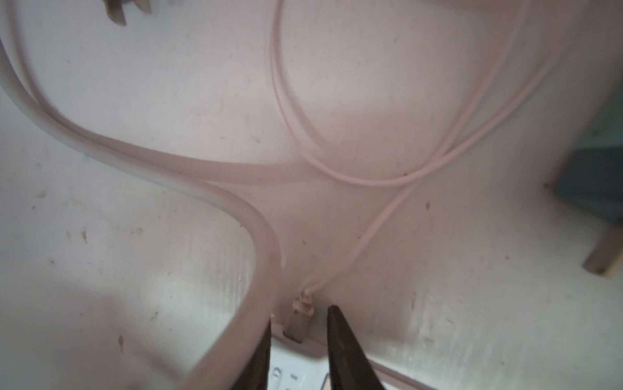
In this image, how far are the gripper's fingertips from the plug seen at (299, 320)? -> About 0.003 m from the plug seen at (299, 320).
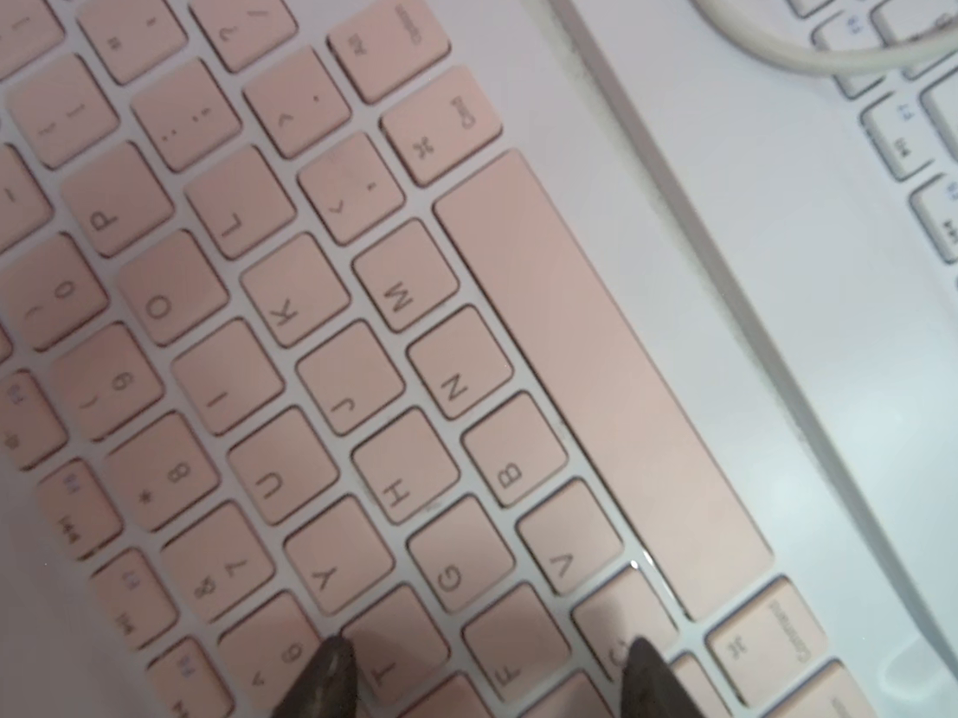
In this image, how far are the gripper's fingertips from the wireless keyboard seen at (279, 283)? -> About 0.069 m from the wireless keyboard seen at (279, 283).
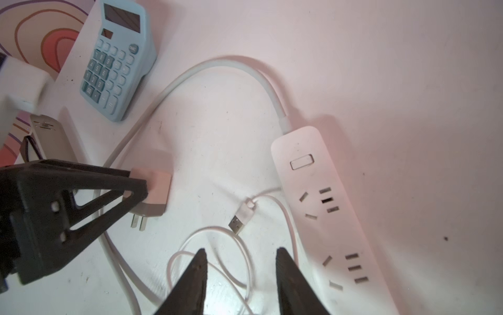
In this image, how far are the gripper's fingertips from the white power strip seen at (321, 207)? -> About 0.065 m from the white power strip seen at (321, 207).
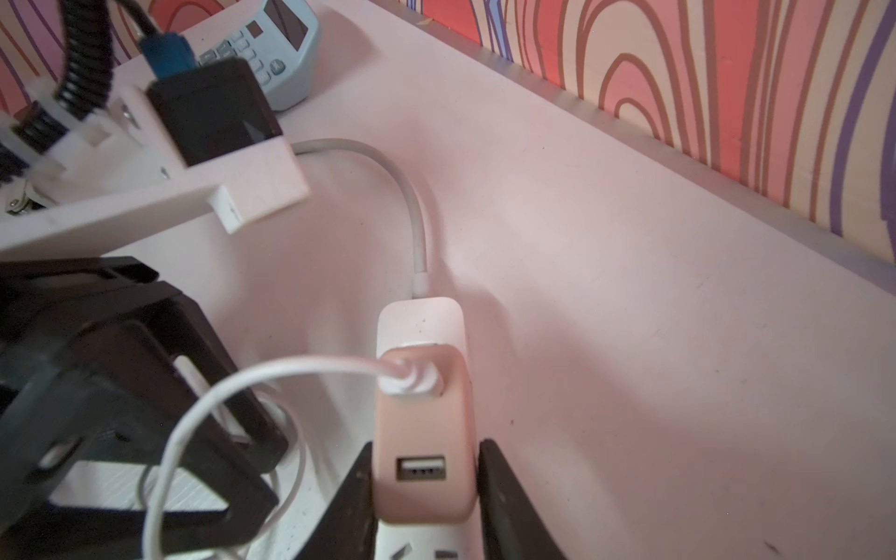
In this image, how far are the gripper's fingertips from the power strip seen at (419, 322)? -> About 0.058 m from the power strip seen at (419, 322).
